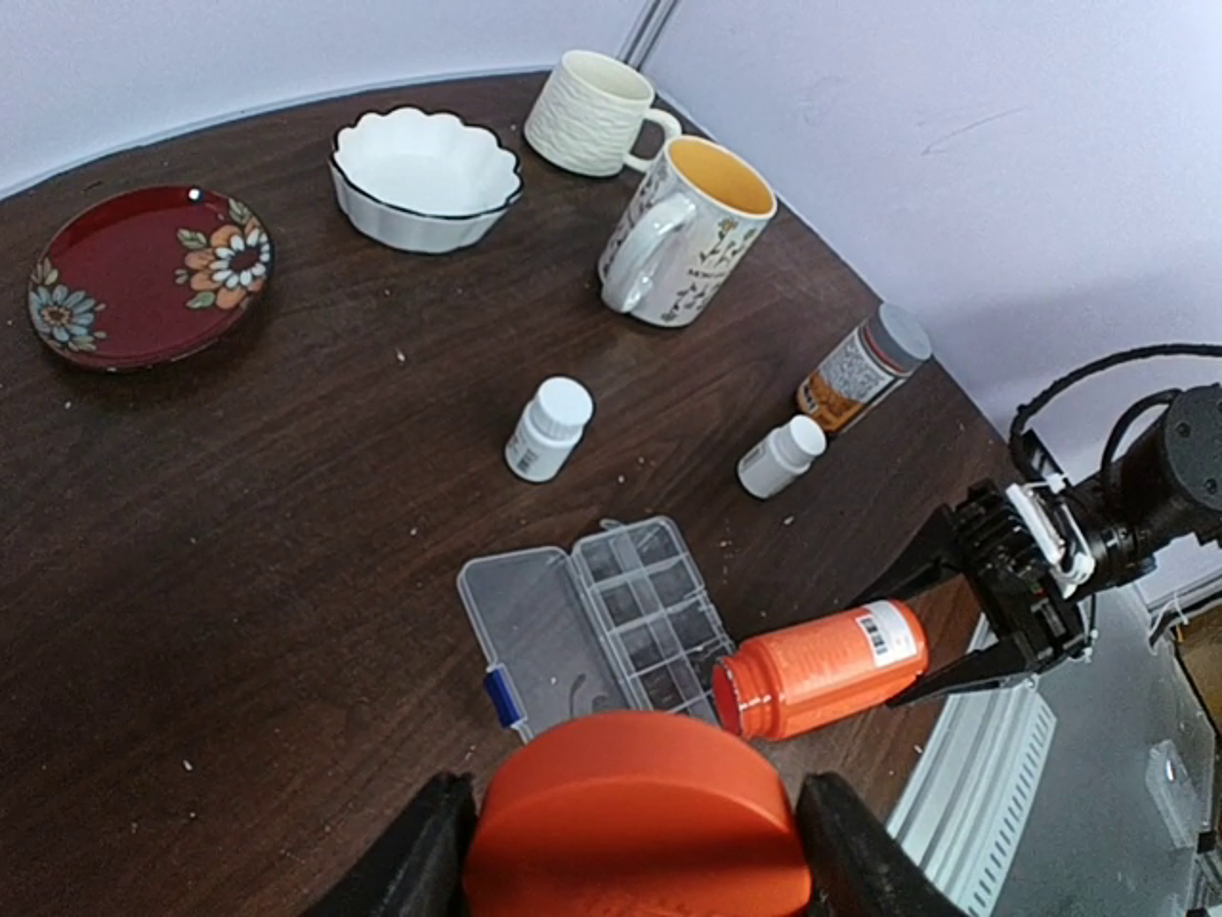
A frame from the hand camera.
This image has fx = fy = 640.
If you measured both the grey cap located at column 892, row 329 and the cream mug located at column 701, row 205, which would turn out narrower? The grey cap
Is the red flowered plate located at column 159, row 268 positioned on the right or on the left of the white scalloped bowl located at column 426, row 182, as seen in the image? Left
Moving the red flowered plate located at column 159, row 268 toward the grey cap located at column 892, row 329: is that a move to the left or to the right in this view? Right
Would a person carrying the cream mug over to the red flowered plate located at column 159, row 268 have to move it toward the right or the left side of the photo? Left
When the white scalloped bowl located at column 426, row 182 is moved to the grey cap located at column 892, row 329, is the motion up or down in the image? Down
